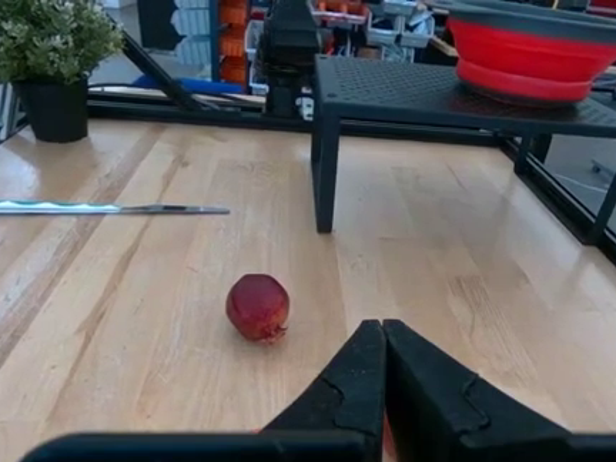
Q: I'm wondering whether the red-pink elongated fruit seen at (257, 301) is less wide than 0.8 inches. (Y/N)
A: N
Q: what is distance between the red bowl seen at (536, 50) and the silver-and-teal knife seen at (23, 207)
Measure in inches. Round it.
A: 20 inches
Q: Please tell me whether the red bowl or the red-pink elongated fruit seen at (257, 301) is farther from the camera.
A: The red bowl
